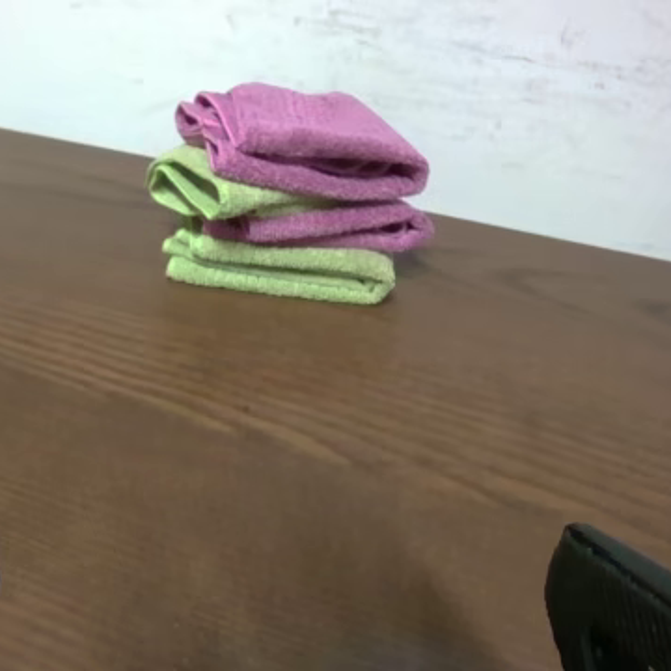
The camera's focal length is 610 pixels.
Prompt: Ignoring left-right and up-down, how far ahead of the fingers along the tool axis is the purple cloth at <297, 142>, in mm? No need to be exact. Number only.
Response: 312

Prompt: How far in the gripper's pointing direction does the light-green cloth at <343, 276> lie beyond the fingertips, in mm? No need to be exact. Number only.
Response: 331

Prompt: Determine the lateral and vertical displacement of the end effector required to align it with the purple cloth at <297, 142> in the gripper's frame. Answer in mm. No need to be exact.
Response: right 18 / up 16

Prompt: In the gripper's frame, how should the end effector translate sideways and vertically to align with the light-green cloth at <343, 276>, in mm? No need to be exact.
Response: right 53 / down 78

